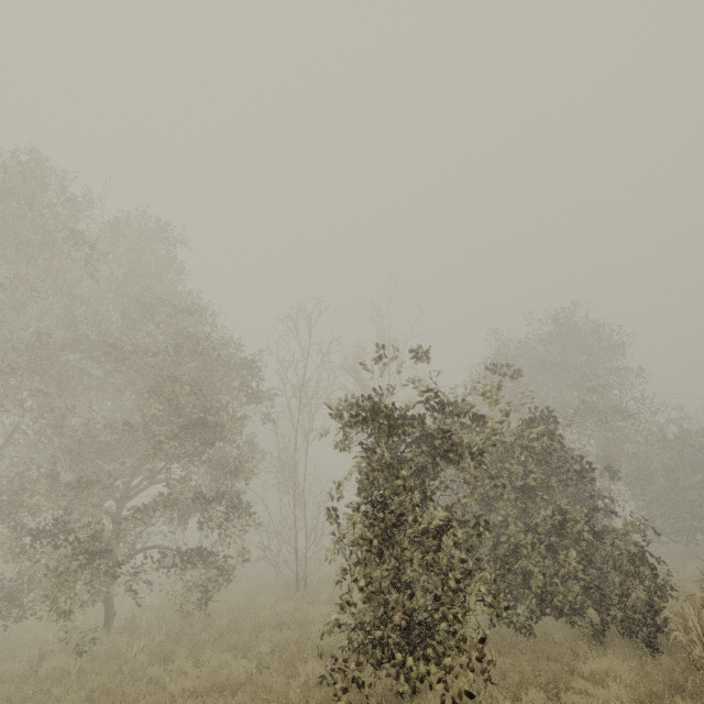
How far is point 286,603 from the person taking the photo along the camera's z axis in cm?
1246

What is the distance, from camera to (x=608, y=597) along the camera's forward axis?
25.3 ft

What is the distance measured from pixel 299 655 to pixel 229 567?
476cm

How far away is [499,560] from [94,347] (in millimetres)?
13266

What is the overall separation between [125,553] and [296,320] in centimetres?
1103

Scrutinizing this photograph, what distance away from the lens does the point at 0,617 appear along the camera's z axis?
1017cm

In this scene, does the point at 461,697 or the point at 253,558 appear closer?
the point at 461,697

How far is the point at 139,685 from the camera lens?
7.62 m

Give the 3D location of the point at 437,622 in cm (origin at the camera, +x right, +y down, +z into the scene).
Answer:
(124, 394, 514)

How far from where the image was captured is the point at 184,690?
742cm

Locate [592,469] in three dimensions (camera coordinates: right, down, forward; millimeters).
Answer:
(5628, 2743, 8242)

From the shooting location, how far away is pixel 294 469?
53.3 feet

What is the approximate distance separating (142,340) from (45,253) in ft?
10.9

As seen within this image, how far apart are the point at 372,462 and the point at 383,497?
0.94m

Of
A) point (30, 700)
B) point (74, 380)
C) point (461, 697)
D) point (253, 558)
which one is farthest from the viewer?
point (253, 558)

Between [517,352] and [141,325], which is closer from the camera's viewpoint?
[141,325]

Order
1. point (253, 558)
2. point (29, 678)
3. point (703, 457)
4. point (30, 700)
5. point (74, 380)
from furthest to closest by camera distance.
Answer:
point (253, 558) > point (703, 457) > point (74, 380) > point (29, 678) > point (30, 700)

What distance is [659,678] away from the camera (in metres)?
5.85

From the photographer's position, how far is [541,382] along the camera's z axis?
20.6m

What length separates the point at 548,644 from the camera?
7.15 metres

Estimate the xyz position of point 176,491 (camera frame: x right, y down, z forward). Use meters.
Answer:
(-5.10, 4.05, 10.23)

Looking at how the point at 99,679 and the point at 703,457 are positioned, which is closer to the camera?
the point at 99,679

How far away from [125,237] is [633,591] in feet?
59.0
